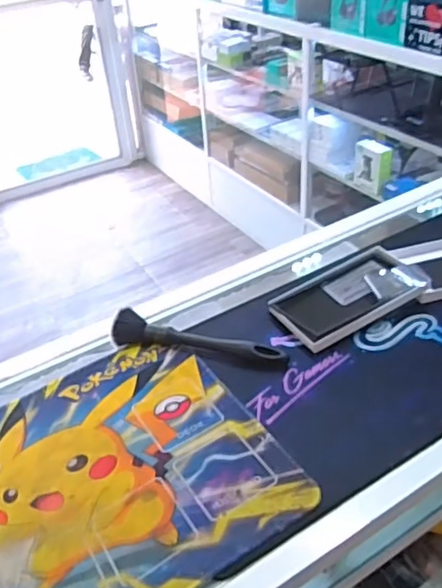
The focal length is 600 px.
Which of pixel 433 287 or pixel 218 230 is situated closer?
pixel 433 287

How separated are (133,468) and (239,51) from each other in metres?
2.20

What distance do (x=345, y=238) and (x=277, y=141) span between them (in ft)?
4.71

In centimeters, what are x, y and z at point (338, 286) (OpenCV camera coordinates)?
(15.1, -1.0, 77.0)

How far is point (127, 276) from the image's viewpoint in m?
2.59

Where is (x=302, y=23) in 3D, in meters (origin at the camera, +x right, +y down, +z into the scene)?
(0.274, -0.907, 1.948)

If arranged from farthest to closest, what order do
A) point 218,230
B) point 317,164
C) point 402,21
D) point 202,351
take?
point 218,230
point 317,164
point 402,21
point 202,351

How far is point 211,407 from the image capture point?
2.116 feet

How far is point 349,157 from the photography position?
6.789 ft

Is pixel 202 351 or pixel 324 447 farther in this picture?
pixel 202 351

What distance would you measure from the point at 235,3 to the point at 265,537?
2120mm

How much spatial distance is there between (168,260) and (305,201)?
71.2cm

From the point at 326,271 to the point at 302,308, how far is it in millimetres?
72

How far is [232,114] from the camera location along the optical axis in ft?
8.50

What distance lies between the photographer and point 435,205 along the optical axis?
99.0 centimetres

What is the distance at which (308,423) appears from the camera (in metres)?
0.62

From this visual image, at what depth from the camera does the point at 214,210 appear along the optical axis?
9.703ft

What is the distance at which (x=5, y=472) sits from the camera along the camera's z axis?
1.966ft

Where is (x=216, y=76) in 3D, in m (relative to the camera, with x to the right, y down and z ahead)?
(-0.019, -0.949, 2.541)

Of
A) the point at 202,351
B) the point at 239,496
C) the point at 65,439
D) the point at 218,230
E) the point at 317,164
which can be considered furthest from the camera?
the point at 218,230

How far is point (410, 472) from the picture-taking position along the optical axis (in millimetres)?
574

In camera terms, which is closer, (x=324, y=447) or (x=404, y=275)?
(x=324, y=447)

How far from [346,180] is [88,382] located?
160.2 cm
